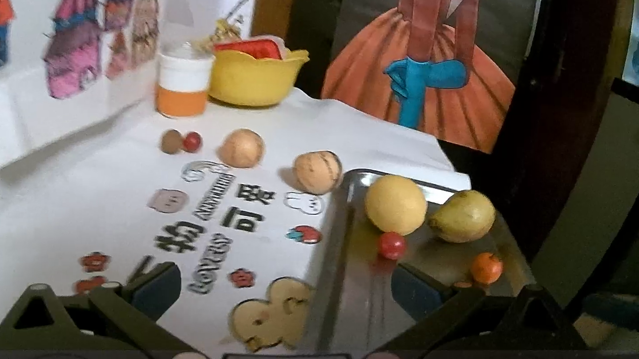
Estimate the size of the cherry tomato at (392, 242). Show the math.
Physical span ≈ 2.4 cm
Opposite edges: (392, 231), (392, 259)
Span in the image = 259 − 231 = 28 px
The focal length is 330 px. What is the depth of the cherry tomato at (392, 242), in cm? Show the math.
Distance = focal length × physical span ÷ span in the image = 330 × 2.4 ÷ 28 = 28.3 cm
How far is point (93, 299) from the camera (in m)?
0.083
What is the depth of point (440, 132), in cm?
93.3
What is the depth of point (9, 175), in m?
0.219
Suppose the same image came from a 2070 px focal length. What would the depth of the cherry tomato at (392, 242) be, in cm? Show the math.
Distance = focal length × physical span ÷ span in the image = 2070 × 2.4 ÷ 28 = 177.4 cm
